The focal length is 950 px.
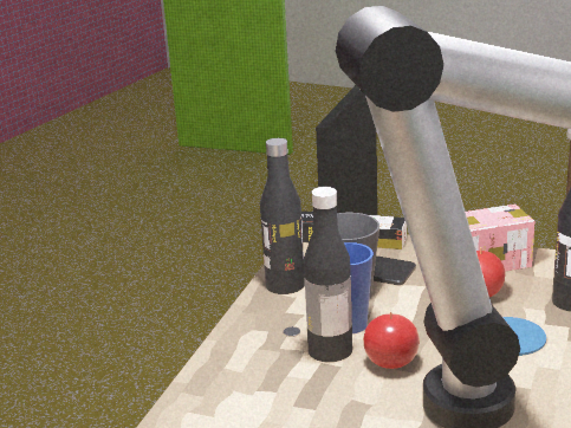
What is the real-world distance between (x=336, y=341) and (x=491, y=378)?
0.234 m

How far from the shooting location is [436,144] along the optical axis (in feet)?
3.133

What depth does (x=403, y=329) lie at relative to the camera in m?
1.190

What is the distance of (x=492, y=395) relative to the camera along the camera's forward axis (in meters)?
1.095

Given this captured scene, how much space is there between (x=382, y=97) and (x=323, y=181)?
1964 mm

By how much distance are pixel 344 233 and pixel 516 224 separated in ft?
0.850

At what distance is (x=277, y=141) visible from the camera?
134.6cm

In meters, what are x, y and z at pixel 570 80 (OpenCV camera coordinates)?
(0.277, -0.130, 0.912)

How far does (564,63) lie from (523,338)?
18.14 inches

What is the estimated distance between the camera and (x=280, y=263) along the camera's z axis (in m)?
1.391

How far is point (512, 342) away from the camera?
105.3 centimetres

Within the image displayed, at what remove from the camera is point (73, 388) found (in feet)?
8.831

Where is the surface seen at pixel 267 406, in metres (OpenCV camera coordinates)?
(-0.022, 0.236, 1.162)

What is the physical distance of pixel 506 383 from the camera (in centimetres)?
111.5

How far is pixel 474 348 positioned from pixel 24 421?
71.50 inches

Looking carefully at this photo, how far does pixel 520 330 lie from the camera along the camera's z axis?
4.189 feet

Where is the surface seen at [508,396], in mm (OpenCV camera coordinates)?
(260, 213, 1092)
